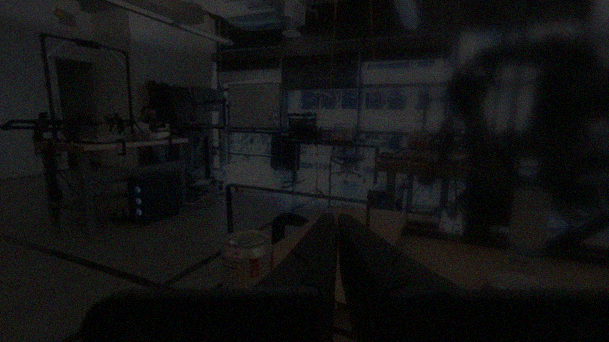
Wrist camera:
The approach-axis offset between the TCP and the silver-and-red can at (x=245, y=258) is 0.216 m.
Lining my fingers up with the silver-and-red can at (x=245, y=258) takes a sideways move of 0.084 m to the left.
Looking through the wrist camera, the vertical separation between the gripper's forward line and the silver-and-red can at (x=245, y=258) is 0.166 m down.
